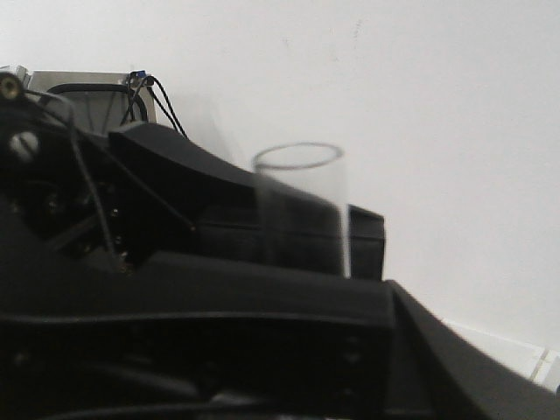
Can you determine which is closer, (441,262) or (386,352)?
(386,352)

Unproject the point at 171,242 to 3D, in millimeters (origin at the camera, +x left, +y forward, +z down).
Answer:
(38, 153, 16)

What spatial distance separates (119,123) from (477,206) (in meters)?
0.601

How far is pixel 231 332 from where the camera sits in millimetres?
74

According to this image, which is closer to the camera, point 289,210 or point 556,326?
point 289,210

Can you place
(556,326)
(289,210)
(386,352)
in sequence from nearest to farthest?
(386,352) < (289,210) < (556,326)

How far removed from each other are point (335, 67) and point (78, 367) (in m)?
0.817

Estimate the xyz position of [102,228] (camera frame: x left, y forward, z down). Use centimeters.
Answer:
(6.2, 15.2, 1.1)

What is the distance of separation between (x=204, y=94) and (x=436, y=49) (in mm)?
583

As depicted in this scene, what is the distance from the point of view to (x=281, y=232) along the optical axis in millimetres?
123

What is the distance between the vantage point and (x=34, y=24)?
1.136 m

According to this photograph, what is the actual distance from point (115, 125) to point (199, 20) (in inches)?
17.61

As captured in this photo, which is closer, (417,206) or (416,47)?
(416,47)

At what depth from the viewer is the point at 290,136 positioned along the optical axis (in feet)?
3.065

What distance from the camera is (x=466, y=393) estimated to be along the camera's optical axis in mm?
66

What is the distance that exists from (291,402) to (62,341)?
4.0 centimetres

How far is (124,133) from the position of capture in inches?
5.86

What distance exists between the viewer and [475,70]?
0.663m

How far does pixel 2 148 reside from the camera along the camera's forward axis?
130 millimetres

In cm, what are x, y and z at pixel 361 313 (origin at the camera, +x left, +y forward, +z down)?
(-1.4, 7.5, 2.0)

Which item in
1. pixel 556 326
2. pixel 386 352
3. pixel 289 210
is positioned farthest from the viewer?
pixel 556 326

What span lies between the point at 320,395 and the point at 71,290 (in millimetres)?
48

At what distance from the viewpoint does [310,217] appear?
121 mm
